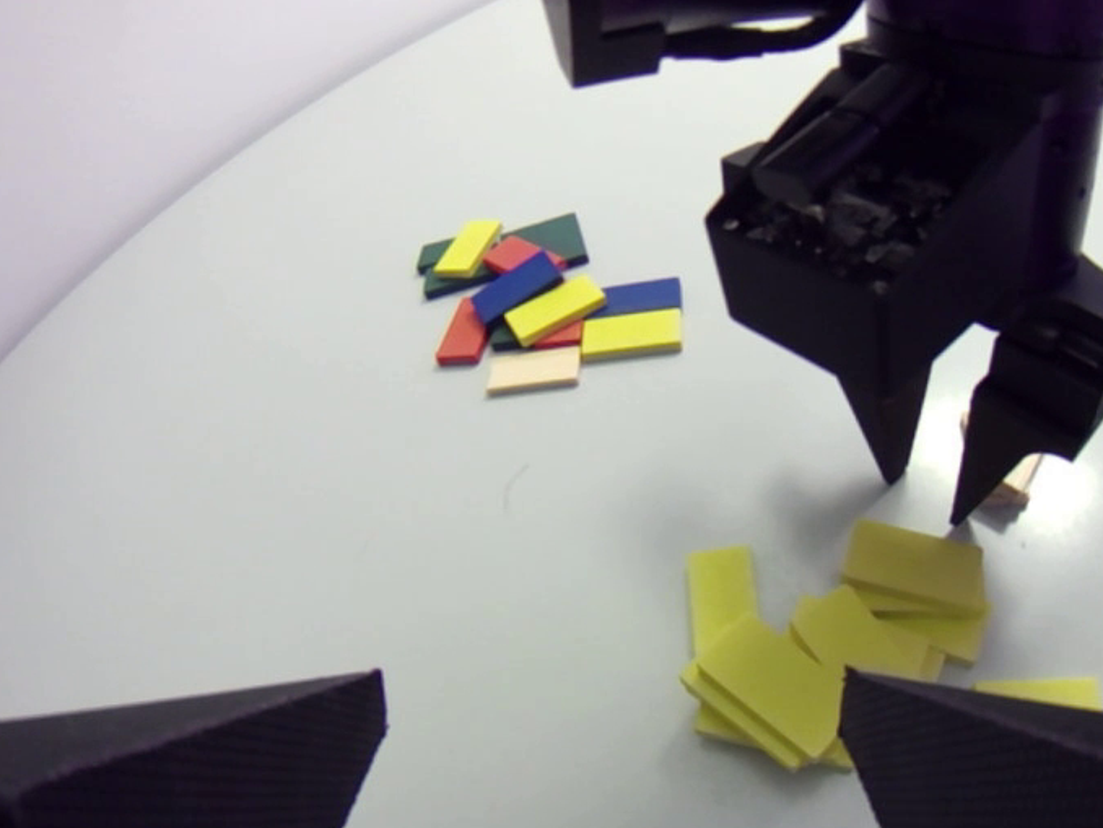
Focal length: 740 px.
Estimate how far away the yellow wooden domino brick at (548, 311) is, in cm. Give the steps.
True size ≈ 4.2 cm
Edges: (514, 332), (596, 285)
Size in the image = √((596 - 514)² + (332 - 285)²) = 95 px
Depth = focal length · true size / size in the image = 740 · 4.2 / 95 = 32.7 cm
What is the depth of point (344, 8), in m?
0.61
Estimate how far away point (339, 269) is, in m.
0.41
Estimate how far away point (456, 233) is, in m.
0.40
